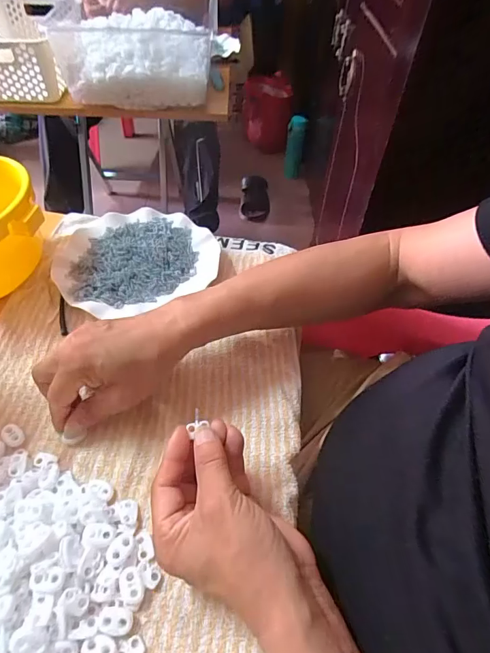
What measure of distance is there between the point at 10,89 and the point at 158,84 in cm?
28.5

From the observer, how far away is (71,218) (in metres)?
0.542

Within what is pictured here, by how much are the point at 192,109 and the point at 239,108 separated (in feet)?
3.040

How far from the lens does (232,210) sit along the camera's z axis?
137.5cm

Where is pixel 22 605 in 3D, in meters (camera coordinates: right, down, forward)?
(-0.149, 0.184, 0.274)

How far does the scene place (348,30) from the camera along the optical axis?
1004 millimetres

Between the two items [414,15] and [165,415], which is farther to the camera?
[414,15]

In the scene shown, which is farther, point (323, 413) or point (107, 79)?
point (107, 79)

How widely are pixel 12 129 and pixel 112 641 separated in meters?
1.884

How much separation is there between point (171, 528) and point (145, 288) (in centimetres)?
26.7

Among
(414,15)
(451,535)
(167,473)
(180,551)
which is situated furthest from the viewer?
(414,15)

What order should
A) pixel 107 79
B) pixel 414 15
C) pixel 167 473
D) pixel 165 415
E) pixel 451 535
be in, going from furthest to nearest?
pixel 107 79 → pixel 414 15 → pixel 165 415 → pixel 167 473 → pixel 451 535

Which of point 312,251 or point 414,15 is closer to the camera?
point 312,251

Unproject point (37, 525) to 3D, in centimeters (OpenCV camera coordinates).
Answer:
(-14.8, 14.1, 29.2)

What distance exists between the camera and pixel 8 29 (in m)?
0.861

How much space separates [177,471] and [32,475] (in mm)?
129

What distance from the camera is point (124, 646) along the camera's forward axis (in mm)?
272

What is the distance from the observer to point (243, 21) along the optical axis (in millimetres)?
1700

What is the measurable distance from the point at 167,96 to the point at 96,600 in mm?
801

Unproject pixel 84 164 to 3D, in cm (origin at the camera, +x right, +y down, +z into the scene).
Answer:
(-46.7, -47.1, 113.9)

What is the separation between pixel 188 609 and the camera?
288 mm

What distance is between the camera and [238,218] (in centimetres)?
137.5

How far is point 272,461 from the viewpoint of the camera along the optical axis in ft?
1.150
